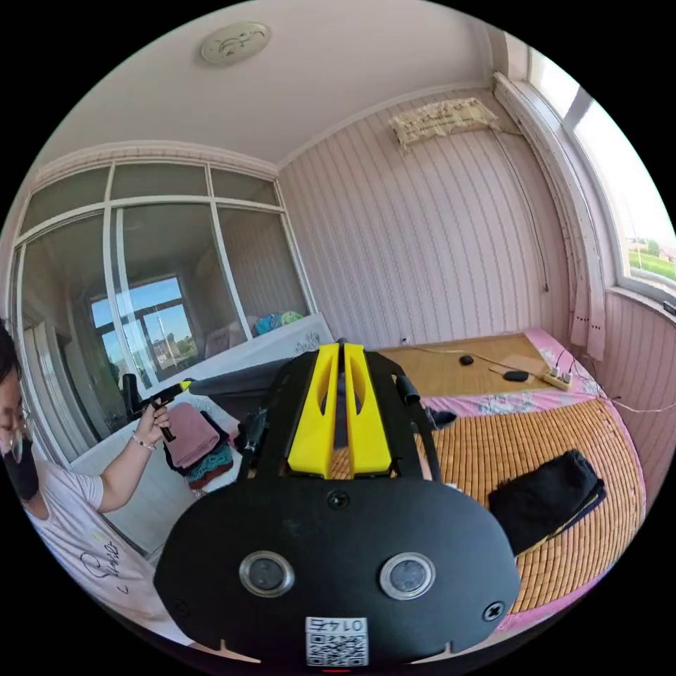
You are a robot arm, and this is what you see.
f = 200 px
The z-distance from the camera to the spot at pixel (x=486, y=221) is 1.11m.
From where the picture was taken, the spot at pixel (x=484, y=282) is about 1.31m away.
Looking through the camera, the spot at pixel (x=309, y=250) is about 2.01m away.
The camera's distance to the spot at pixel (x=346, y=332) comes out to 2.16m.
